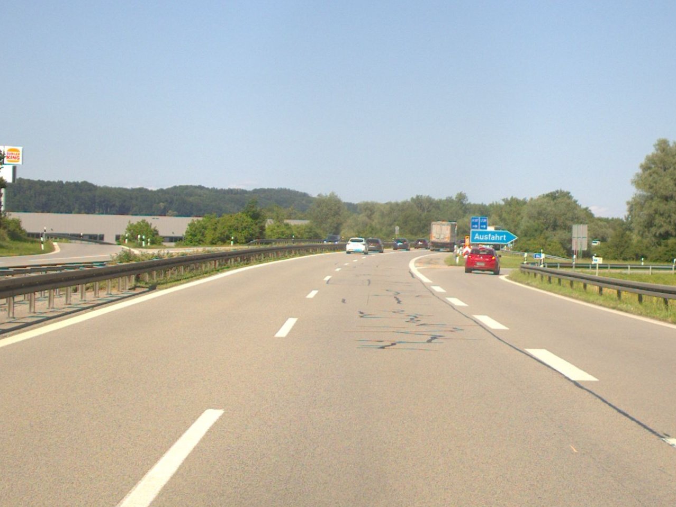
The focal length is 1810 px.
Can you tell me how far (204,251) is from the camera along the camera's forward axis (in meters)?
60.3

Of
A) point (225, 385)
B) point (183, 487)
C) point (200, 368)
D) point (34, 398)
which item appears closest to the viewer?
point (183, 487)

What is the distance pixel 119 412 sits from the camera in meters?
15.5

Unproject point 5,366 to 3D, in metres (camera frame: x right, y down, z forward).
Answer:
(-3.70, 1.25, 20.28)

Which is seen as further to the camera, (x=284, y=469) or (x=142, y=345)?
(x=142, y=345)

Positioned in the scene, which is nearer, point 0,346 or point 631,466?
point 631,466

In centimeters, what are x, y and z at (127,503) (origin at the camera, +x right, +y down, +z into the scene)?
(-118, 140, 1026)

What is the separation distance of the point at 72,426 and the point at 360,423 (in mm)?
2363

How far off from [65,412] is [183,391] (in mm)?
2353

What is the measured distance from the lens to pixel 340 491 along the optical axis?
35.9ft

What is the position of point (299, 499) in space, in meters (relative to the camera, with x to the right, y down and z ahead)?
(-0.22, 1.43, 10.60)

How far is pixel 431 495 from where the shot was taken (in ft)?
35.6

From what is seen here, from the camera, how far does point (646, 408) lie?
54.4ft

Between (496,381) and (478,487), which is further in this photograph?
(496,381)

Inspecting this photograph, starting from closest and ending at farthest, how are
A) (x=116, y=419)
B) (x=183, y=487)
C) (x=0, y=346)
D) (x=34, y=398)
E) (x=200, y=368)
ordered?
1. (x=183, y=487)
2. (x=116, y=419)
3. (x=34, y=398)
4. (x=200, y=368)
5. (x=0, y=346)

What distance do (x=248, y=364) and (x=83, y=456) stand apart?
881 cm

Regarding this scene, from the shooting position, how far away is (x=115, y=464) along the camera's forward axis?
475 inches

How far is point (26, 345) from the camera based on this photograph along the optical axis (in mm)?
23868

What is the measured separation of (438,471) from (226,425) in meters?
2.92

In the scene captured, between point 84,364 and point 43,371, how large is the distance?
1135 mm

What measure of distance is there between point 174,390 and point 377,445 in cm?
464

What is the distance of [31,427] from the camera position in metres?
14.3

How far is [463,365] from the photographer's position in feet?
71.6
